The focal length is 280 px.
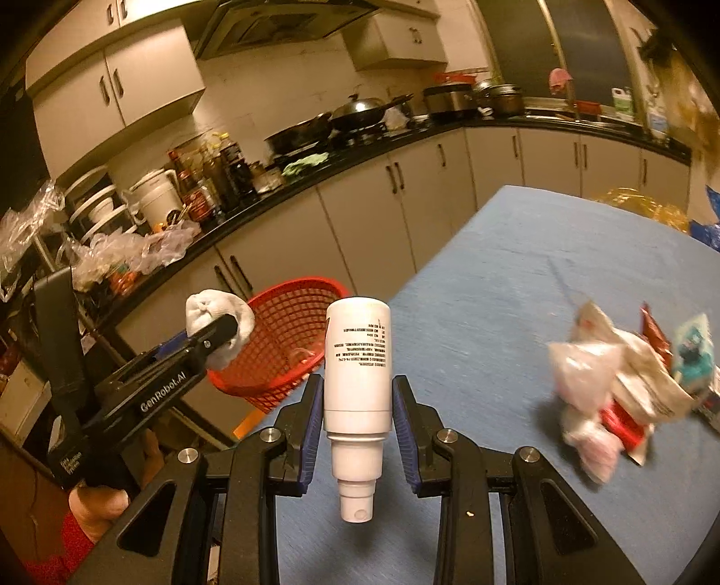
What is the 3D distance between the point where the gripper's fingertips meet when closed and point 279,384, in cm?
14.4

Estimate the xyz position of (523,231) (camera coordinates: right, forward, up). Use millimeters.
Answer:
(242, 332, 114)

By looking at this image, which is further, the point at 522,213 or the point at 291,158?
the point at 291,158

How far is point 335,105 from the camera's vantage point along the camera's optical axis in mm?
1262

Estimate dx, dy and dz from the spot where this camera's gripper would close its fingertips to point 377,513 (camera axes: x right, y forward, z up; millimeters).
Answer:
(14, 16, -97)

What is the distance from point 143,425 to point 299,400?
0.146 m

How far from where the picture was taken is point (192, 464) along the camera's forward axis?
5.7 cm

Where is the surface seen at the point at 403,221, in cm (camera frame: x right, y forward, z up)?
(21.9, 117.7, 40.0)

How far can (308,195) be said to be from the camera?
833mm

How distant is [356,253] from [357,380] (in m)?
0.982

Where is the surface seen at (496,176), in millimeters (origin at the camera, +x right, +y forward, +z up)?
(844, 1341, 799)

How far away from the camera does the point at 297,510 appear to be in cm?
15.9

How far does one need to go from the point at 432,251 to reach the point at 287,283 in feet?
3.822

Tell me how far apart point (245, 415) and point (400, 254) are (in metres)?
0.949

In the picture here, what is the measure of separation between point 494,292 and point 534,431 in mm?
156

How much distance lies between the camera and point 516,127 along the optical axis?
41.04 inches

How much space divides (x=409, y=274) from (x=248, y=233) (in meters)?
0.830

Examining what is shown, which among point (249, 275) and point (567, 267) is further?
point (249, 275)

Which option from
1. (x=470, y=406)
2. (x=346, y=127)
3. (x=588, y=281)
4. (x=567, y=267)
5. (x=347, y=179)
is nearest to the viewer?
(x=470, y=406)

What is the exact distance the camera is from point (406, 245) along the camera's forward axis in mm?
1243

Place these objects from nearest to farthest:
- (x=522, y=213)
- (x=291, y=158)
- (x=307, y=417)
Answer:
(x=307, y=417)
(x=522, y=213)
(x=291, y=158)

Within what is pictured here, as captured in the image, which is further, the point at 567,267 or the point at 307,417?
the point at 567,267

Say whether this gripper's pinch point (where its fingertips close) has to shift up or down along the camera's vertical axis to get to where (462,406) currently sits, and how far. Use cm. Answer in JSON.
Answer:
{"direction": "down", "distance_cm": 3.5}

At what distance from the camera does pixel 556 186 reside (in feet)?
3.561

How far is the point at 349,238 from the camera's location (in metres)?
1.005

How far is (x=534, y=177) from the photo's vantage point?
1.157 m

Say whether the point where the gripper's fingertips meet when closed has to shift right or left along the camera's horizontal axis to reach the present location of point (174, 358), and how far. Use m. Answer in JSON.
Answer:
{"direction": "left", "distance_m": 0.102}
